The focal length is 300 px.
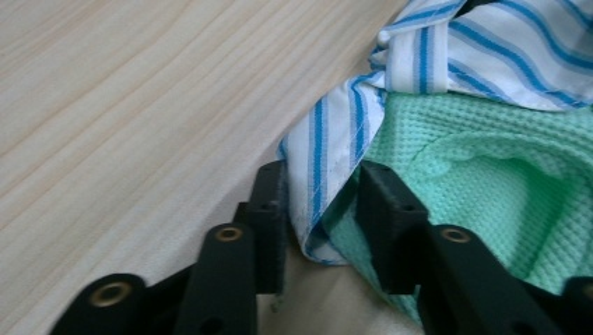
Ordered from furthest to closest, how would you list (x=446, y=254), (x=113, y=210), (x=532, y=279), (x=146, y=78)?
(x=146, y=78) > (x=113, y=210) > (x=532, y=279) > (x=446, y=254)

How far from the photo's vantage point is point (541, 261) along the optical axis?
0.088m

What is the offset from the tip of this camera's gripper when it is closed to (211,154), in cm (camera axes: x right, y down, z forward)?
(-4.3, -1.3, 0.8)

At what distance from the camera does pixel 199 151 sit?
121mm

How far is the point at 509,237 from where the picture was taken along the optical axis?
0.310 ft

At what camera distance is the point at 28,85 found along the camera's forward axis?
5.09 inches

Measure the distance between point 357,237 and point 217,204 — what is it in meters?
0.053

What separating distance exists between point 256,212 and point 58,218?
0.285ft

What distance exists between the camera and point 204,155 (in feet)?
0.396

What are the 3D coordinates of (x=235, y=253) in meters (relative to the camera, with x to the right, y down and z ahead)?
(-0.013, 0.018, 0.063)

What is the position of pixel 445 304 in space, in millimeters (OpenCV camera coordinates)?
(30, 28, 61)

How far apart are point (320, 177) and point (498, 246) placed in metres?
0.060

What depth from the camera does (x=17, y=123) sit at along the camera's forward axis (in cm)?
12.3

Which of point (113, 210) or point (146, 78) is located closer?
point (113, 210)

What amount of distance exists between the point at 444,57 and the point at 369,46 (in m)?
0.045

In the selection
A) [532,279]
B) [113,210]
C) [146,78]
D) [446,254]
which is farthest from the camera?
[146,78]

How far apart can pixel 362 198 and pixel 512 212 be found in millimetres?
49

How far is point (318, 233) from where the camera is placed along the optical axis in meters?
0.096

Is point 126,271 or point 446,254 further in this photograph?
point 126,271

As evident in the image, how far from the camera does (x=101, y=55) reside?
13.7 centimetres

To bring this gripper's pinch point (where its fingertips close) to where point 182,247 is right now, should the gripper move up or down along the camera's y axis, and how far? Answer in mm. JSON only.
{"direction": "down", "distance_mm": 21}

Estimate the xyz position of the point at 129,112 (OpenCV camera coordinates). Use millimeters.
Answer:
(-70, -23, 126)

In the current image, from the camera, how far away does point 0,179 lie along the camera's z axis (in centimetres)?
11.4

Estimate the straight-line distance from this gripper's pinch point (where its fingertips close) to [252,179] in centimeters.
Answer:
2.7

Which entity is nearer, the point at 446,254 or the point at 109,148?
the point at 446,254

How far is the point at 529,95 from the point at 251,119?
10.3cm

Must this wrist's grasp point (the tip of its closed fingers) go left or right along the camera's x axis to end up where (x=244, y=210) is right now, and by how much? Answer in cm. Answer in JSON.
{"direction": "left", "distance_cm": 2.4}
